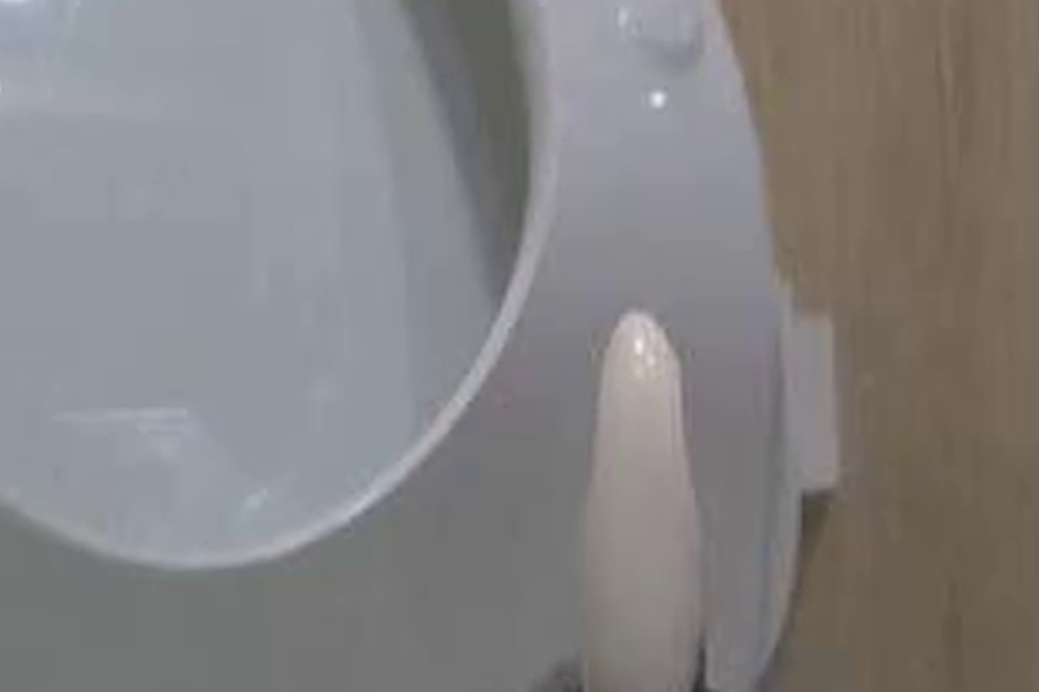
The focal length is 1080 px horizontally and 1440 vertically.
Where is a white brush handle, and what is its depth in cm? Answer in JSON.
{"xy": [643, 513], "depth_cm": 19.0}
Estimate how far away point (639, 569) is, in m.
0.188
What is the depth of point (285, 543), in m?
0.268
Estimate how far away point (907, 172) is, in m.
0.737
